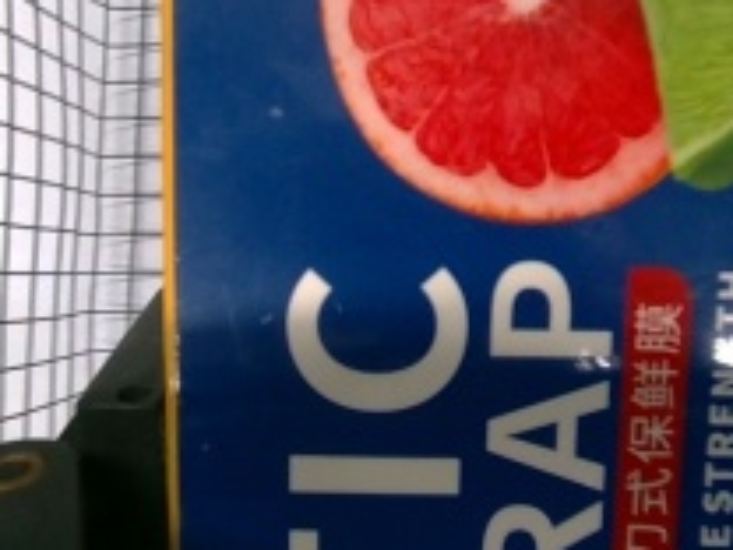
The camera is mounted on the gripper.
The z-distance from the camera to the surface at 58,37 is 10.5 inches.
Depth comparison of the surface at 121,170 and the surface at 526,308: the farther is the surface at 121,170.
The surface at 667,234 has a depth from the camera of 2.1 inches.
From the surface at 121,170 to the surface at 526,308 it is 9.0 inches.
The z-distance from the camera to the surface at 146,438 is 2.5 inches.
Measured from the camera, the farther of the surface at 82,245 and the surface at 703,474 is the surface at 82,245.
